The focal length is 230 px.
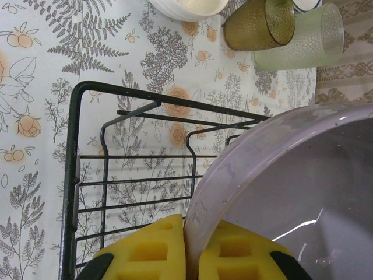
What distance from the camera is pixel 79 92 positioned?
113 millimetres

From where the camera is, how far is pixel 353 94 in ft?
1.67

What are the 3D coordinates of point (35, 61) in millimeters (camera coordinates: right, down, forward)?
(-134, -69, 197)

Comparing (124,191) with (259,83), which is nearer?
(124,191)

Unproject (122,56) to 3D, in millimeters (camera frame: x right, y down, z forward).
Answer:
(-71, -90, 245)

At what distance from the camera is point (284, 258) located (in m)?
0.06

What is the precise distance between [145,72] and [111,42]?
0.05 m

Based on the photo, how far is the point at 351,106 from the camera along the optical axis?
0.07 meters

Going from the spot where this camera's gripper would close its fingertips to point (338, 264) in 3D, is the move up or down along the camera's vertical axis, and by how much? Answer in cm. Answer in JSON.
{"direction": "down", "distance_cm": 3.4}

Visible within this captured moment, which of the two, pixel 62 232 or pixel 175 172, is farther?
pixel 175 172

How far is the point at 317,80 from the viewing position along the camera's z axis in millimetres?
569

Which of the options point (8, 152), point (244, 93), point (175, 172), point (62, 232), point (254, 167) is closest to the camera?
point (254, 167)

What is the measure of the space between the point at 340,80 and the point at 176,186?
0.48 meters

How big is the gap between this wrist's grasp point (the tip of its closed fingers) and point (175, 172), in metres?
0.20

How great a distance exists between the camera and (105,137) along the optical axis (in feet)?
0.79

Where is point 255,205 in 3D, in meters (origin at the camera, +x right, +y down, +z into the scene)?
(0.036, 0.035, 0.120)

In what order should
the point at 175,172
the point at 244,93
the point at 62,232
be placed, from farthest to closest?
the point at 244,93
the point at 175,172
the point at 62,232

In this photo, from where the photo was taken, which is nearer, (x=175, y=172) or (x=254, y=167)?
(x=254, y=167)

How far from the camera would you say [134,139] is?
259 mm

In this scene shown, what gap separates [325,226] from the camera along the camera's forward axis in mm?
129

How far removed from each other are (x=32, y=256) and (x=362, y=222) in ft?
0.84

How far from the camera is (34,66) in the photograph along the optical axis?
197 millimetres

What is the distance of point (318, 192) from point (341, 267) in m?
0.04

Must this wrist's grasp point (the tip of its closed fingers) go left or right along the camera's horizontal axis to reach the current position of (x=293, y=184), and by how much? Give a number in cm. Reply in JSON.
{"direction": "right", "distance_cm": 5.6}

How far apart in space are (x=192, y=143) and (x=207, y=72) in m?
0.10

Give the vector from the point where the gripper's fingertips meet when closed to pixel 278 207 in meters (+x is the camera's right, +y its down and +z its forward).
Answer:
(0.049, 0.002, 0.033)

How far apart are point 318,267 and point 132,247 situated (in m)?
0.12
